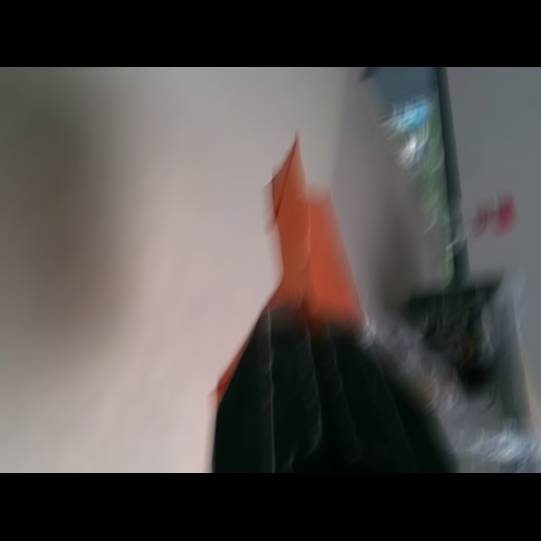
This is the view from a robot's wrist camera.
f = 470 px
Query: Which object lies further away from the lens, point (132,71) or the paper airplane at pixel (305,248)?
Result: Point (132,71).
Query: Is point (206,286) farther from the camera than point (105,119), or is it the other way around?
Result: Point (206,286).
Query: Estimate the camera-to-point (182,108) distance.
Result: Approximately 9.2 inches.
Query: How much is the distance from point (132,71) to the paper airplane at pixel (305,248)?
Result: Approximately 5.7 inches.
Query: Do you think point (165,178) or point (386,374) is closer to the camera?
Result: Point (386,374).
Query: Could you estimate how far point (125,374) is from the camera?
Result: Approximately 6.6 inches.
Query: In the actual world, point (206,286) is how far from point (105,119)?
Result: Approximately 3.3 inches.
